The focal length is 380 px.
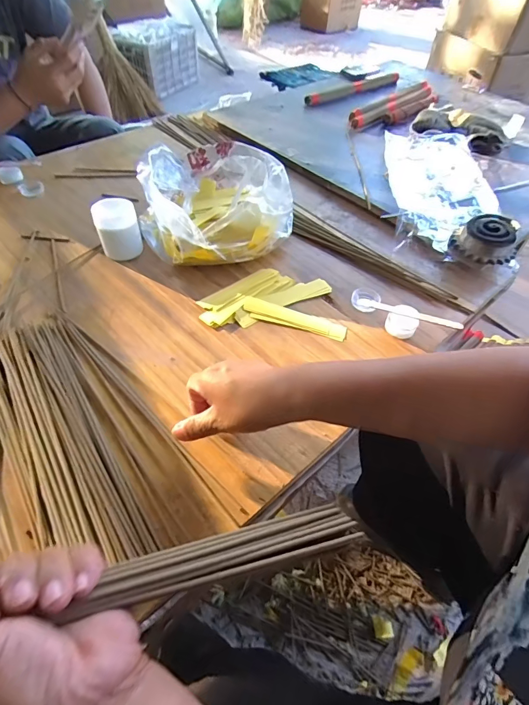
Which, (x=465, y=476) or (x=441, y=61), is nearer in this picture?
(x=465, y=476)

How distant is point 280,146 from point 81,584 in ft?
2.620

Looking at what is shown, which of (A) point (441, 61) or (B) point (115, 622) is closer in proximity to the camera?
(B) point (115, 622)

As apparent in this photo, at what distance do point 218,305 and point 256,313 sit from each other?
0.051m

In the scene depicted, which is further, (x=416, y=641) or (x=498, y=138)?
(x=498, y=138)

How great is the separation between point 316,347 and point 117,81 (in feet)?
6.234

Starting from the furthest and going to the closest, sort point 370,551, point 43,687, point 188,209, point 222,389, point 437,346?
1. point 370,551
2. point 188,209
3. point 437,346
4. point 222,389
5. point 43,687

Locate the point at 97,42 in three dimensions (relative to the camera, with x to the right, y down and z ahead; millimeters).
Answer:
(-716, -1329, 1624)

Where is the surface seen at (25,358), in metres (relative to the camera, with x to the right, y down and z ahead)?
(-0.258, 0.007, 0.409)

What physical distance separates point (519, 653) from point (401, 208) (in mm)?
545

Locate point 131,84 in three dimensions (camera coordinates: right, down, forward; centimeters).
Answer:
(-63.2, -127.5, 180.2)

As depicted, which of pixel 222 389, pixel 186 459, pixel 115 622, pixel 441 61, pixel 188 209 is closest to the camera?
pixel 115 622

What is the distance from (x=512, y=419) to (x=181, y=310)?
367 millimetres

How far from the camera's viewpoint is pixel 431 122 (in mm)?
776

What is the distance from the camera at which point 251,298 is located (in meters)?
0.490

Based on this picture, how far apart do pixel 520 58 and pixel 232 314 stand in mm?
1667

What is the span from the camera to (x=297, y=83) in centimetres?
159.1

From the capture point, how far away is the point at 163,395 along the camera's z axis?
1.319ft

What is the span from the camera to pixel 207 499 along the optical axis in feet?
1.107

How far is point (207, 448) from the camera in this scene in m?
0.368

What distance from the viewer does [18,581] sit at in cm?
18.8

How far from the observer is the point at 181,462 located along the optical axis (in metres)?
0.358

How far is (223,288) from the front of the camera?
20.02 inches
